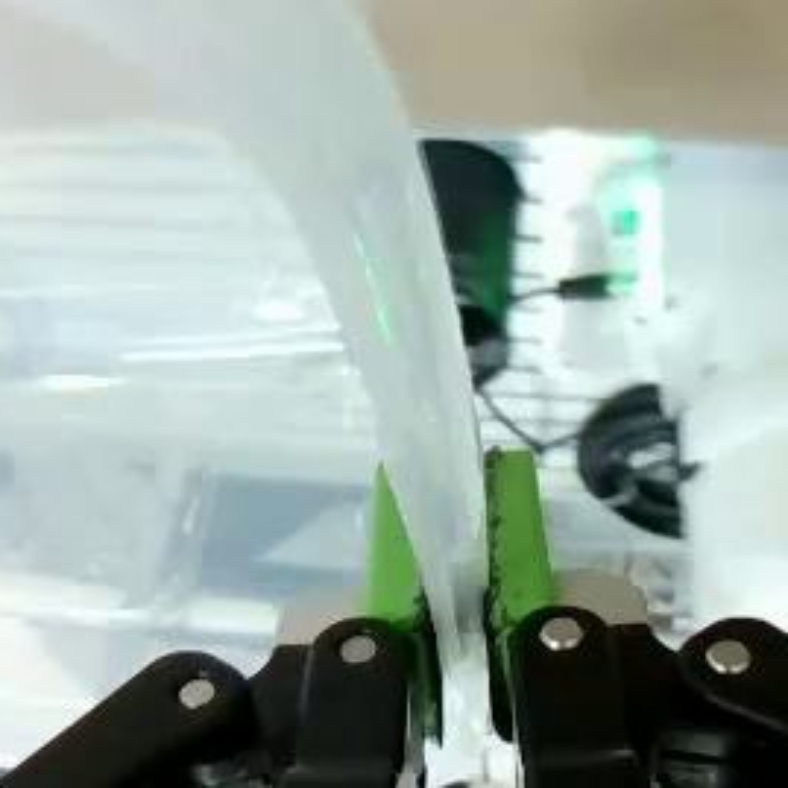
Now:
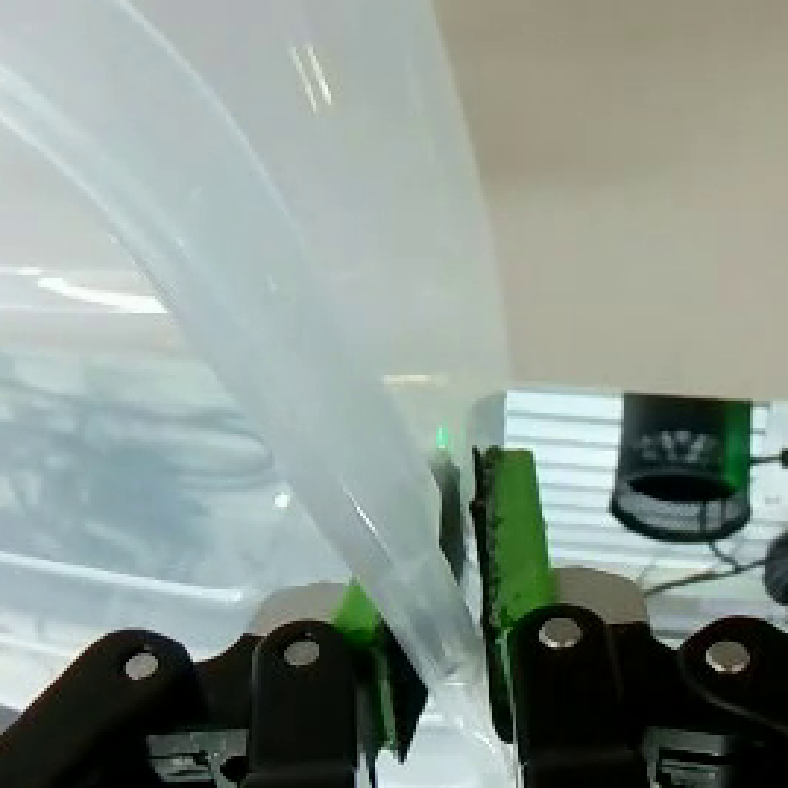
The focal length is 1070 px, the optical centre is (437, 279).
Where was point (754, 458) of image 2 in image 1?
[519, 279]
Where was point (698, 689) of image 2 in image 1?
on the gripper
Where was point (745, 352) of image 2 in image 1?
[416, 46]
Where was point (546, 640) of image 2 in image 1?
on the gripper
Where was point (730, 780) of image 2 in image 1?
on the gripper
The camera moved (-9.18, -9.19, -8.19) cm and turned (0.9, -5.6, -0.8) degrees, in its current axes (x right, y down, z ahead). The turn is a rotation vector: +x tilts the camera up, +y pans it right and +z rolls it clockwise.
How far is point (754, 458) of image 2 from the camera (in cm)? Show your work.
Match in image 1: (519, 279)
Lens distortion: too large to triangulate
Depth by eye ~ 60.4 cm
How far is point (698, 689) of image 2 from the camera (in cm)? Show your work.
Match in image 1: it moves with the camera, so can't triangulate
Depth by eye ~ 10.1 cm
